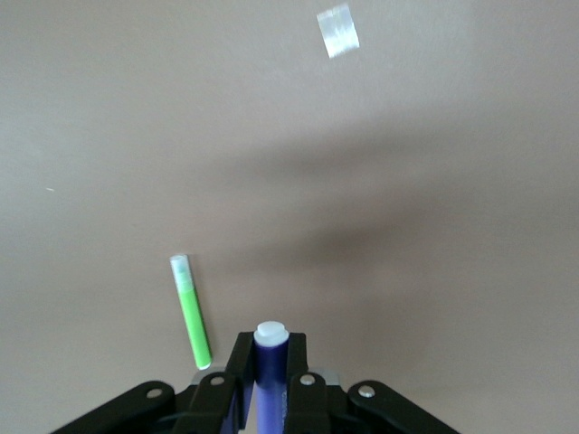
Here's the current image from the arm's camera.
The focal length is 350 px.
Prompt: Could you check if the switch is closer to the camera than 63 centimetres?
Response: No switch in view, so I can't say.

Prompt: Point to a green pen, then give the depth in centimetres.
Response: [191, 310], 34 centimetres

